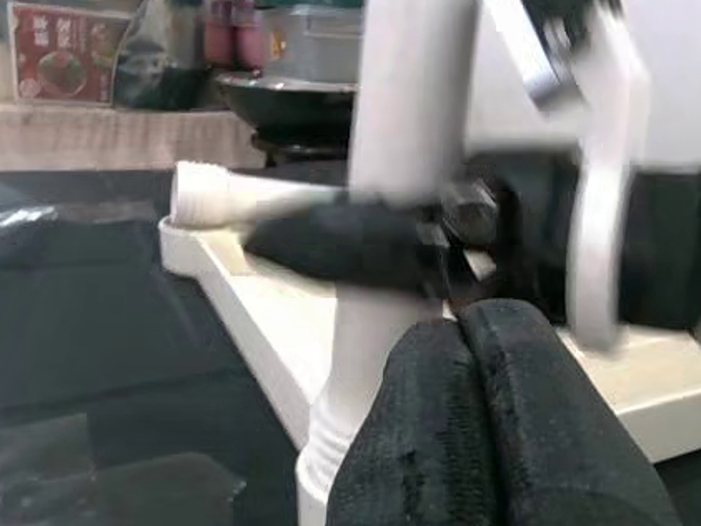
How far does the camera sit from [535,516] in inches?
2.25

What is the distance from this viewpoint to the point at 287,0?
1182mm

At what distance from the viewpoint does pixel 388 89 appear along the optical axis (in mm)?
196

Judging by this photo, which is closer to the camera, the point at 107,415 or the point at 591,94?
the point at 591,94

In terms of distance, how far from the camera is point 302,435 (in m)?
0.321

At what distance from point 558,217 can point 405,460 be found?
0.130 metres

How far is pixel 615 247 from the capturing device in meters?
0.166

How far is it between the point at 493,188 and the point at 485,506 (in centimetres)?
14.0

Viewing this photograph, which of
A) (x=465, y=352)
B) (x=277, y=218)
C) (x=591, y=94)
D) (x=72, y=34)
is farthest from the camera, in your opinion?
(x=72, y=34)

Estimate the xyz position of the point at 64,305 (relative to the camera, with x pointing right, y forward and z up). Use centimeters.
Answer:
(-18.8, 46.8, -2.9)

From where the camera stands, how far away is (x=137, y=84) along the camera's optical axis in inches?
54.04

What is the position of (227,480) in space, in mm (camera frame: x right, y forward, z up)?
(-54, 304, -97)

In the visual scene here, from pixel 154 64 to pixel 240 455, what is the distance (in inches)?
47.55

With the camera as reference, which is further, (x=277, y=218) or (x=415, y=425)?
(x=277, y=218)

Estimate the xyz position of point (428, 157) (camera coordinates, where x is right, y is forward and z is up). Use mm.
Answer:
(23, 199, 31)

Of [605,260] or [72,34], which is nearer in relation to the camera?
[605,260]

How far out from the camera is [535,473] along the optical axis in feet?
0.196

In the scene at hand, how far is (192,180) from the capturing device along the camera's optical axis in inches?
20.12

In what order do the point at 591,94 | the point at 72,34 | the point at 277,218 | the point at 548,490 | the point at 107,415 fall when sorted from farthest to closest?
the point at 72,34 → the point at 107,415 → the point at 277,218 → the point at 591,94 → the point at 548,490

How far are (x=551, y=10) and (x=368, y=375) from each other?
0.125 m

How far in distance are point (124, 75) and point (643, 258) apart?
1341mm

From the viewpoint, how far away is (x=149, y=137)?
1.379 meters

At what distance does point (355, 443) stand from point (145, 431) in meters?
0.288
